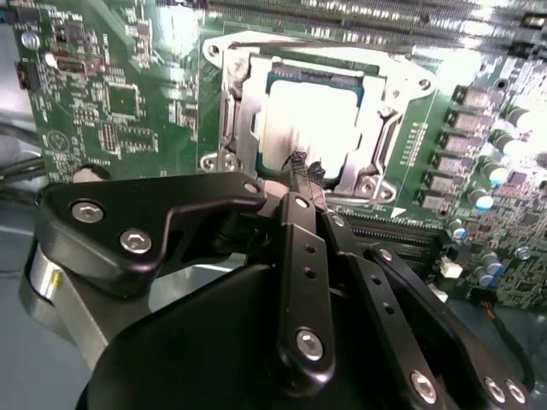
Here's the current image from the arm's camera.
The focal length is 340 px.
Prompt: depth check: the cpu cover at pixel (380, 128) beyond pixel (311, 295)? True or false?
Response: true

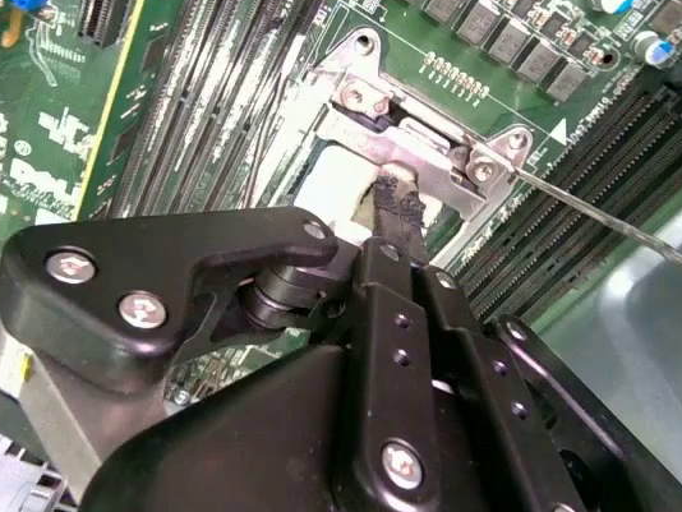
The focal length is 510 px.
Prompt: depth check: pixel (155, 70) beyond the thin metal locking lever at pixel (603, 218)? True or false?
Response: true

